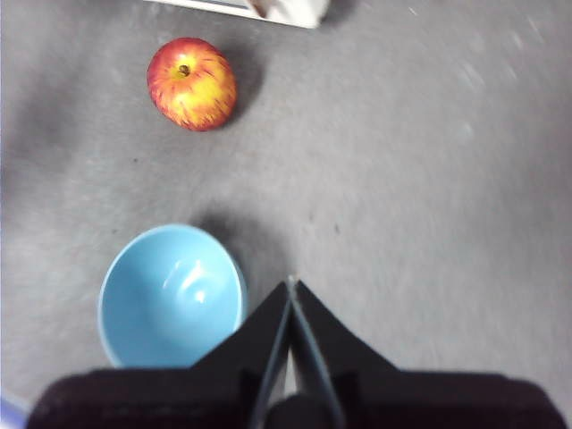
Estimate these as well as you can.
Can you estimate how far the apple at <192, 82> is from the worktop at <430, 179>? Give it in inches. About 8.2 inches
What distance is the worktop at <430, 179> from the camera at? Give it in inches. About 12.8 inches
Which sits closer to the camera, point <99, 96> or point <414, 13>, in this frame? Point <414, 13>
